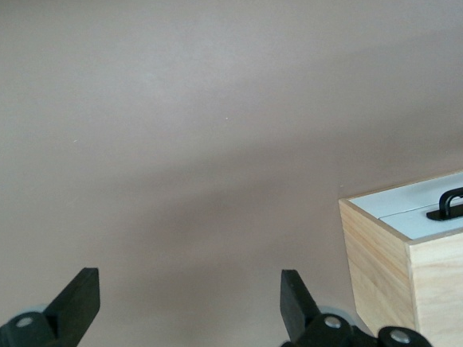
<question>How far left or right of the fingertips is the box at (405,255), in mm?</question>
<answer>269 millimeters to the right.</answer>
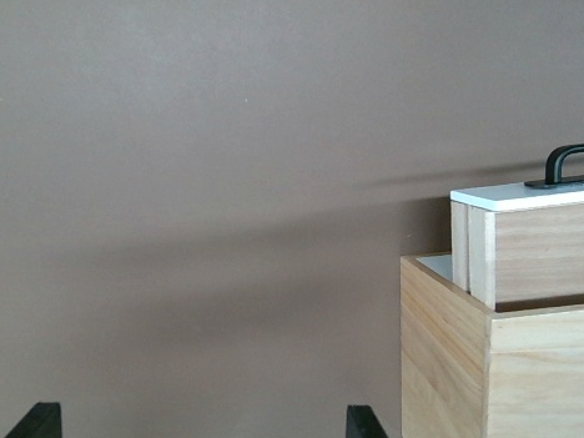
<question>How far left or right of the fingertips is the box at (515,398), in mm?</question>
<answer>254 millimeters to the right.</answer>
